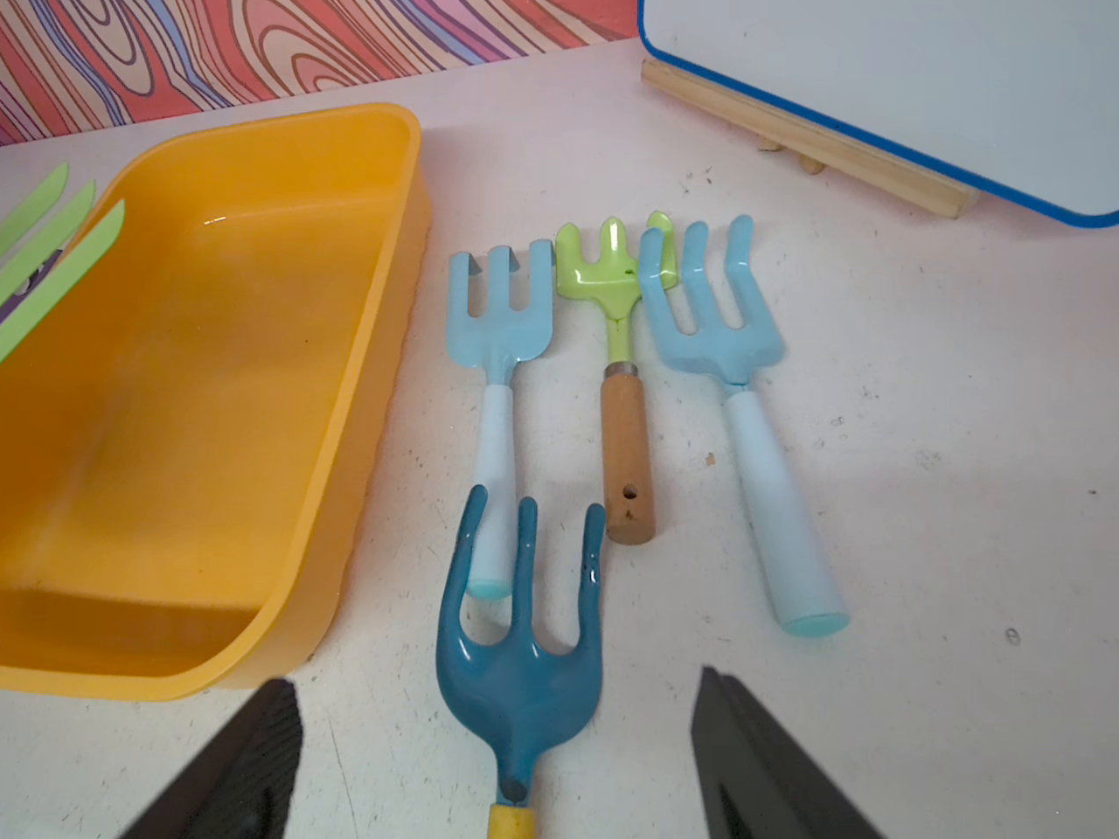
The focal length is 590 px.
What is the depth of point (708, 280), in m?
0.35
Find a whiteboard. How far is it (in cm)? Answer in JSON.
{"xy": [1019, 16], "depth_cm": 24.7}
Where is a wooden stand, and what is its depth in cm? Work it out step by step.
Position in the image: (822, 147)
Edges: (644, 80), (964, 210)
Size in pixels = √((964 − 644)² + (210 − 80)²) = 345 px
Real size ≈ 21.7 cm
Distance = focal length × real size / size in pixels = 590 × 21.7 / 345 = 37.1 cm
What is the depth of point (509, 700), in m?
0.24
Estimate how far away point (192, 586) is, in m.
0.32
